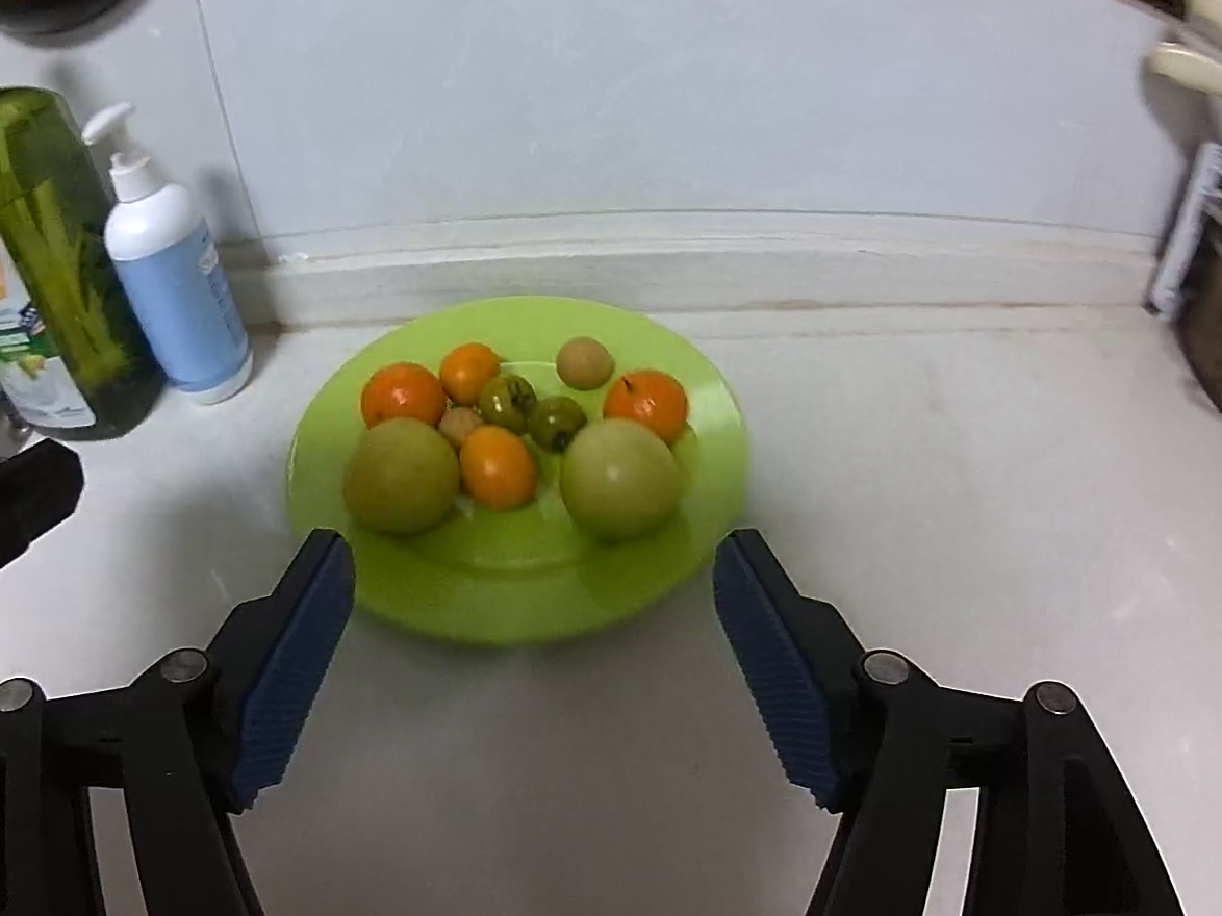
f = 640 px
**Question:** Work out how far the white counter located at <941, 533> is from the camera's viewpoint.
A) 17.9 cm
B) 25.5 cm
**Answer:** B)

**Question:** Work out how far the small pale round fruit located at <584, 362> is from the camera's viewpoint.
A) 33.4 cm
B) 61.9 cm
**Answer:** A)

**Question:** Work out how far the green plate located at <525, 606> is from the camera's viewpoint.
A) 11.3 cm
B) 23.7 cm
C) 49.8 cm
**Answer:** B)

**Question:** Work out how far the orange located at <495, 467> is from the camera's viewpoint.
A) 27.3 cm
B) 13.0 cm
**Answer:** A)

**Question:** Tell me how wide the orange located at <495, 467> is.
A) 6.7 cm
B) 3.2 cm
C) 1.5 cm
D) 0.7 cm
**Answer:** B)

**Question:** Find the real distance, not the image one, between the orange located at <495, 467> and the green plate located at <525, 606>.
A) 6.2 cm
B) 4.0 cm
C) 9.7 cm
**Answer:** A)

